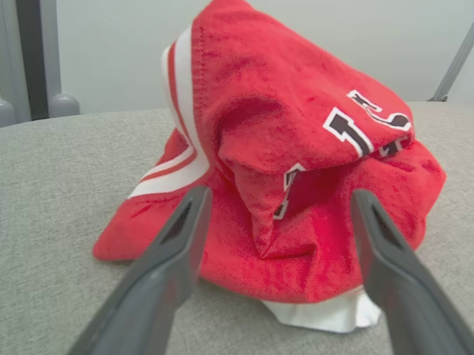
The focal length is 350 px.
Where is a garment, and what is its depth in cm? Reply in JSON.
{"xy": [294, 133], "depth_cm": 13.3}
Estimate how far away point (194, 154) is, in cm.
18.1
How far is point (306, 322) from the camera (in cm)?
16.9
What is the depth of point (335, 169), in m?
0.158
